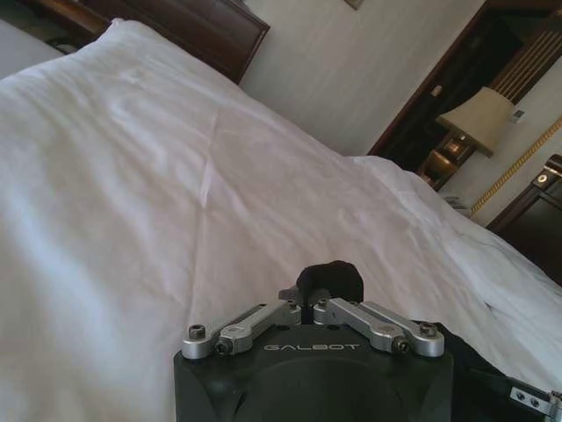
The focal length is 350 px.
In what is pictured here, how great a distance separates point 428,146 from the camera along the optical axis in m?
3.476

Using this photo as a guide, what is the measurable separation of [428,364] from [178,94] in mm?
776

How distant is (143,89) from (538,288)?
44.22 inches

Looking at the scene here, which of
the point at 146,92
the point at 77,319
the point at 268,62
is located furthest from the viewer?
the point at 268,62

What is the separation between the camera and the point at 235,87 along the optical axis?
1.209 meters

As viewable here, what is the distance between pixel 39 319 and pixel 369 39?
343.0 centimetres

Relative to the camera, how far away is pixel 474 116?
213.6cm

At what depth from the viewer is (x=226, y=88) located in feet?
3.636

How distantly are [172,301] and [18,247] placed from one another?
4.84 inches

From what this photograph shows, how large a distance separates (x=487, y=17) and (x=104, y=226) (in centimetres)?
370.1

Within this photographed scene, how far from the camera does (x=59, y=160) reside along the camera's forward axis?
374 millimetres

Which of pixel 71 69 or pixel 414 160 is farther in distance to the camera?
pixel 414 160

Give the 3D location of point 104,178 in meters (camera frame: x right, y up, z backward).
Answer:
(-0.202, 0.042, -0.391)

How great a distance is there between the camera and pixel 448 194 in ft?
7.251

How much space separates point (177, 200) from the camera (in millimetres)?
436

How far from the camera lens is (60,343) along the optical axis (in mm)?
223

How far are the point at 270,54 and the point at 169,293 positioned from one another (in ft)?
10.211

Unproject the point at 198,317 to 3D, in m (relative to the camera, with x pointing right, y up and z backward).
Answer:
(-0.071, -0.086, -0.294)

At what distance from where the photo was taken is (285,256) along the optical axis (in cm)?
48.1

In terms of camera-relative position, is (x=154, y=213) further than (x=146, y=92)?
No

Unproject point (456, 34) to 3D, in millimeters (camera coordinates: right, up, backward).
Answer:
(1606, 1675, -3164)

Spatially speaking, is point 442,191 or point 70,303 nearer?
point 70,303

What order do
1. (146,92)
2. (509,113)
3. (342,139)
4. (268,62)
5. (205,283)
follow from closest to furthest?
(205,283)
(146,92)
(509,113)
(268,62)
(342,139)
